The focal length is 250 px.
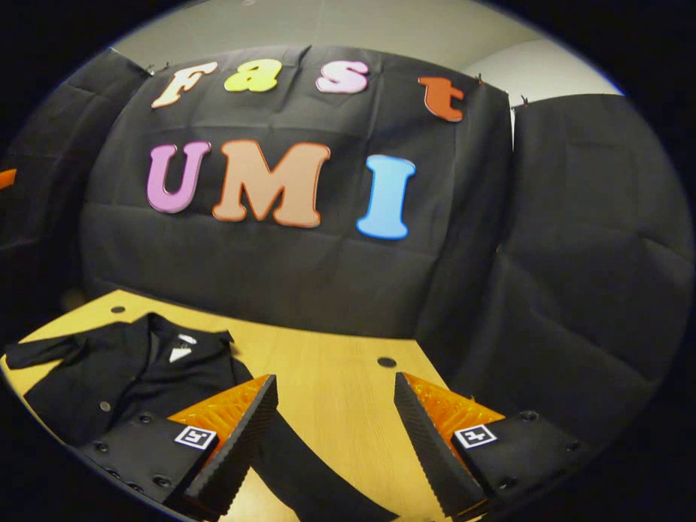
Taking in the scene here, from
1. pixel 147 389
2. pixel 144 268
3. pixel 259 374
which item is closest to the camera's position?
pixel 147 389

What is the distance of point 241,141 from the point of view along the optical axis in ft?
2.281

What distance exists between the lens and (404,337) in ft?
2.828

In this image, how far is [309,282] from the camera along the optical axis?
79.1 cm

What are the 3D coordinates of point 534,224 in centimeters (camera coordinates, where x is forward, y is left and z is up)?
(70.3, -67.3, 17.3)

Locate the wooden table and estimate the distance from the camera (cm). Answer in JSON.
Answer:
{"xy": [337, 384], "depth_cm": 48.6}

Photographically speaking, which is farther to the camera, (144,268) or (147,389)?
(144,268)

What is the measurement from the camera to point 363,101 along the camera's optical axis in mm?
711

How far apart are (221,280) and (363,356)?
0.543 m

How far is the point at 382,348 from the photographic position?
70.4cm

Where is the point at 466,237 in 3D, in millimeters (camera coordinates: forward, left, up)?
(824, -426, 107)

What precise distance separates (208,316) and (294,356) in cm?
33.5

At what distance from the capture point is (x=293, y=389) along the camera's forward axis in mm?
440

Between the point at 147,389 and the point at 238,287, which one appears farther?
the point at 238,287

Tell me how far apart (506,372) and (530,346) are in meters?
0.147

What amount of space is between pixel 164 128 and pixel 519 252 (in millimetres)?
1444

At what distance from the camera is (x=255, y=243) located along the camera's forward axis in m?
0.756

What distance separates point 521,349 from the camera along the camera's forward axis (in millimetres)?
656
